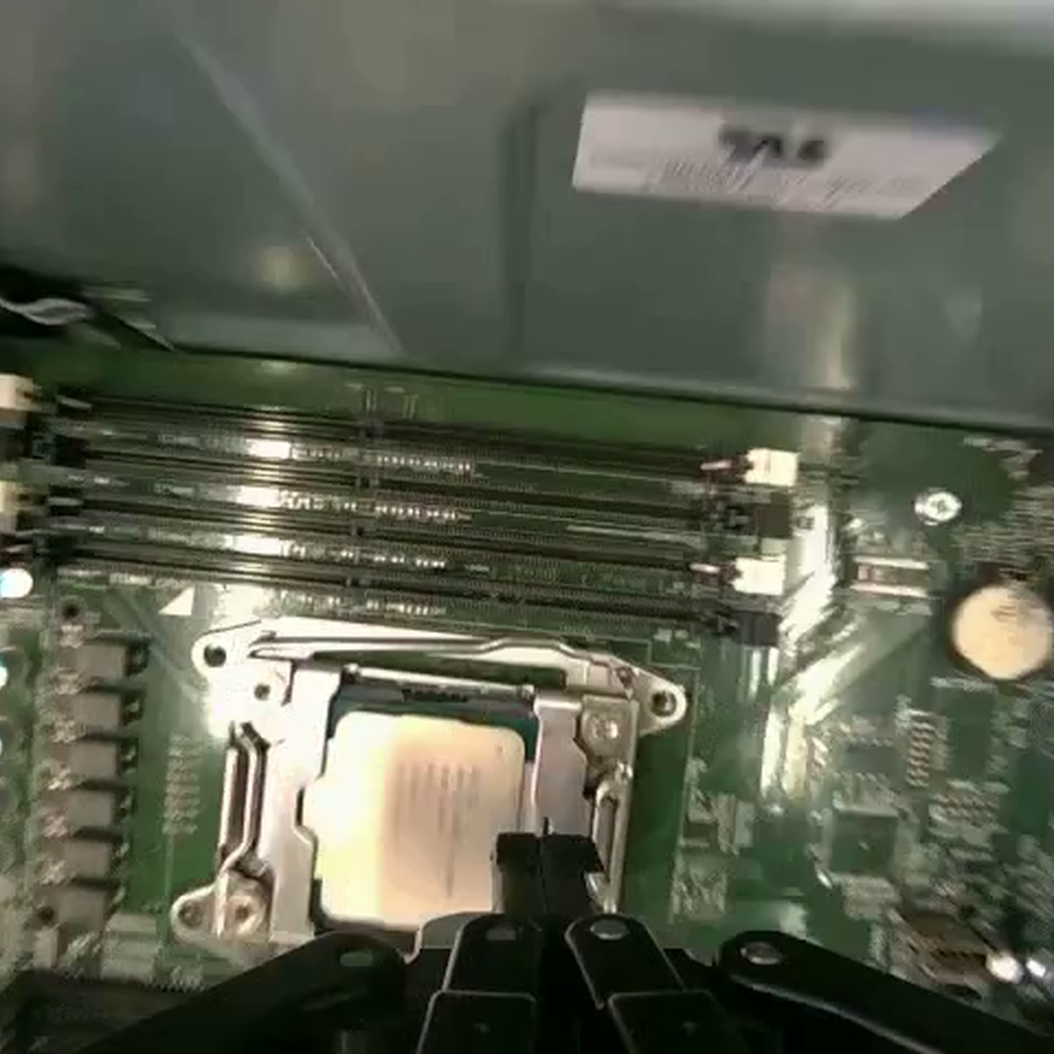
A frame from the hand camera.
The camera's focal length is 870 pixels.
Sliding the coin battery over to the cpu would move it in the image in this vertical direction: down.
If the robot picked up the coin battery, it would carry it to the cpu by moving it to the left in the frame.
